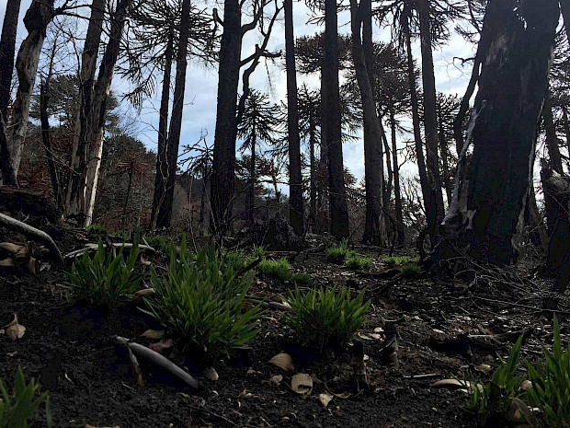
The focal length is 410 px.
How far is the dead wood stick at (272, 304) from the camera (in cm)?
243.7
